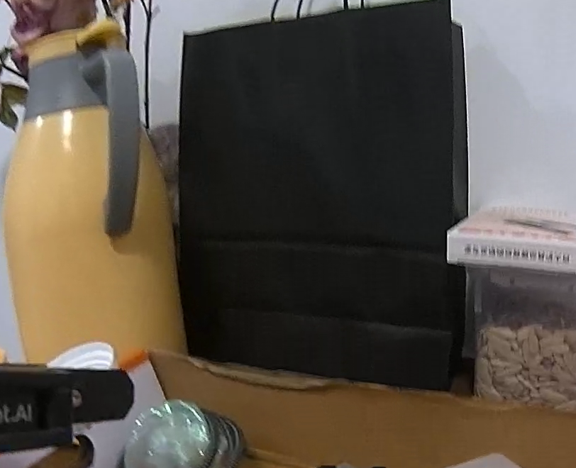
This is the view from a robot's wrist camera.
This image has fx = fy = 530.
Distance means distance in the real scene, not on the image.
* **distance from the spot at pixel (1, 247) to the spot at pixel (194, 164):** 20 in.
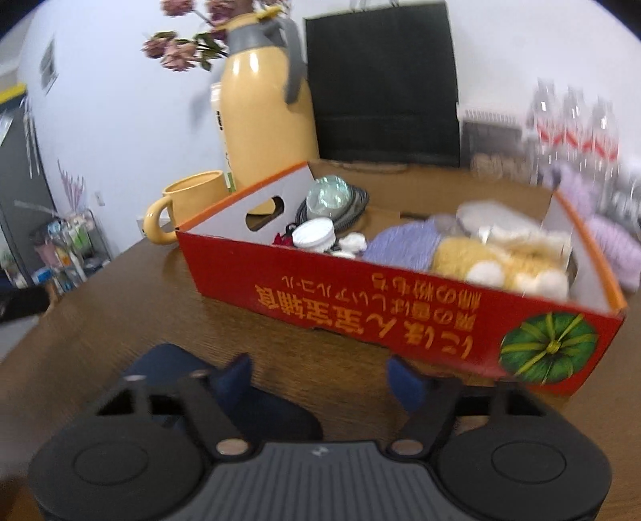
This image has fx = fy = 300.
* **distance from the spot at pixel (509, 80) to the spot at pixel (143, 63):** 41 in.
